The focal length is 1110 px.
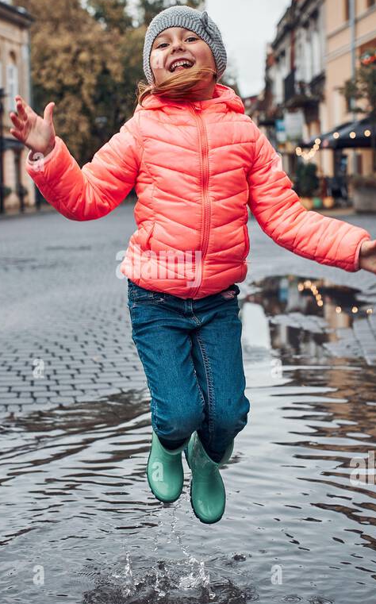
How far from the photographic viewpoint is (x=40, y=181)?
3.05 metres

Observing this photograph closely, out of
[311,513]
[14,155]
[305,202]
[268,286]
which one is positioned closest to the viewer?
[311,513]

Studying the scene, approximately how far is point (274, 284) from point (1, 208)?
81.9ft

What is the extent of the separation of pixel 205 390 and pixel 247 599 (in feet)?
1.99

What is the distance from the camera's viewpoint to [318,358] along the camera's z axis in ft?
24.2

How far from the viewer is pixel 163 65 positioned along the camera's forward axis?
3228mm

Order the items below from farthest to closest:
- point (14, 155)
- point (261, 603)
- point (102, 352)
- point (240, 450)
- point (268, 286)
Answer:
point (14, 155), point (268, 286), point (102, 352), point (240, 450), point (261, 603)

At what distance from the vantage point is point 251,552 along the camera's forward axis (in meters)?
3.53

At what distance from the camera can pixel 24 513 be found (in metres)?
4.02

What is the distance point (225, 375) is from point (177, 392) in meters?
0.17

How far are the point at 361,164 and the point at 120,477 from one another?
105ft

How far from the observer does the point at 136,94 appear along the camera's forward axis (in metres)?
3.40

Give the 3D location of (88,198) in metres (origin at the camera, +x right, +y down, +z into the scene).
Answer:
(-0.28, -0.29, 3.16)

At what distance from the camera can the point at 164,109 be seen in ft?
10.5

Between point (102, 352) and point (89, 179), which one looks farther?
point (102, 352)

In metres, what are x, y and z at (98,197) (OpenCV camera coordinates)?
(-0.26, -0.30, 3.19)

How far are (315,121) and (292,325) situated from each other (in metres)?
39.0

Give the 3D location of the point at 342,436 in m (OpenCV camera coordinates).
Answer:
(0.72, 0.63, 5.17)

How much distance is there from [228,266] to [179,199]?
24 cm

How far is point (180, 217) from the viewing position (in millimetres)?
3139

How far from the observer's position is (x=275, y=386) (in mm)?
6402

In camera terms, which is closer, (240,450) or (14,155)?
(240,450)

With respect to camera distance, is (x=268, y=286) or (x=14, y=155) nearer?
(x=268, y=286)
